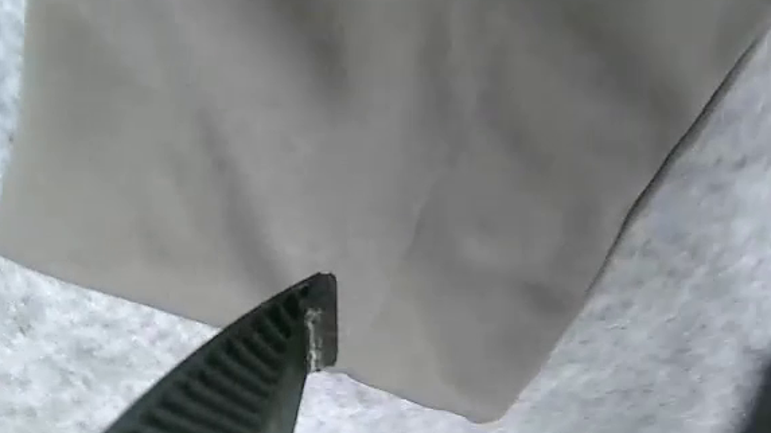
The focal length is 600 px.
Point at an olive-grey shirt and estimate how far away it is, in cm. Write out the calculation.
Position in the image: (369, 89)
Edge pixels: (15, 147), (672, 147)
Span in pixels = 672 - 15 = 657 px
Real span ≈ 18.4 cm
Depth = focal length · real span / span in pixels = 600 · 18.4 / 657 = 16.8 cm
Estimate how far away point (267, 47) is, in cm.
15.7
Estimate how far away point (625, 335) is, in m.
0.206
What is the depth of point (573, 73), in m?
0.160
